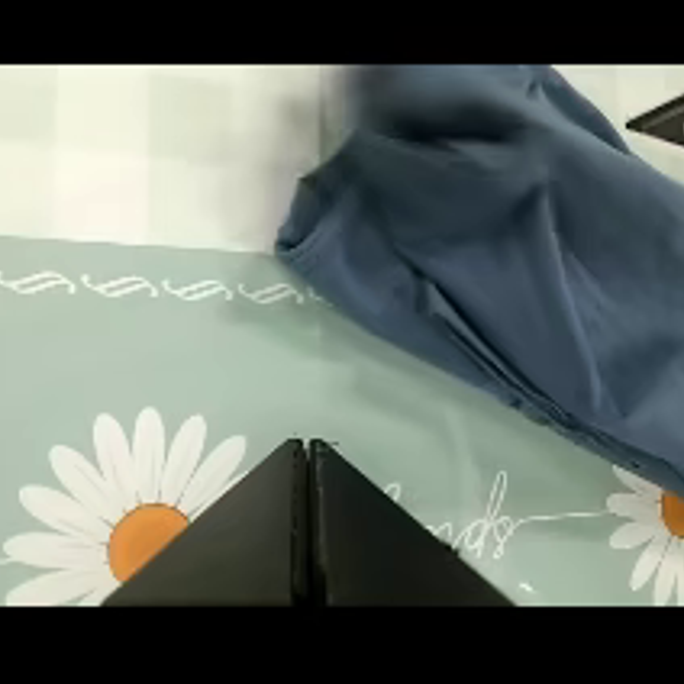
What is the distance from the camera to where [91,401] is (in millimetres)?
323

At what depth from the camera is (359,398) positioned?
0.375 meters

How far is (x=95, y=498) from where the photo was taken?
12.60 inches

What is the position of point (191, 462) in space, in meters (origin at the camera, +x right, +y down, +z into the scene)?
(-0.066, 0.053, 0.338)

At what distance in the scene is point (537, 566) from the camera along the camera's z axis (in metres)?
0.410

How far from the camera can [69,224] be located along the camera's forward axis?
32.4 cm

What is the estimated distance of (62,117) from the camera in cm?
32.6

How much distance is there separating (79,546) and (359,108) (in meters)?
0.243

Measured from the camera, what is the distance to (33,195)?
12.56 inches

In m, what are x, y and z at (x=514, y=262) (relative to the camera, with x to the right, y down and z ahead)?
(0.085, -0.039, 0.387)

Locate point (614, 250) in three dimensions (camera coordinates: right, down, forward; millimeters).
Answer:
(141, -48, 406)

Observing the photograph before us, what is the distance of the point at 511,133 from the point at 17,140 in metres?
0.229

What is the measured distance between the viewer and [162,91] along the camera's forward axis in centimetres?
34.5

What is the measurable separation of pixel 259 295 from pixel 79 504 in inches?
4.76

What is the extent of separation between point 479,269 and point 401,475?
109mm

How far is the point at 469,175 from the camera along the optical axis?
1.246ft

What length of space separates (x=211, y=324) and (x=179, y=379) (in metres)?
0.029
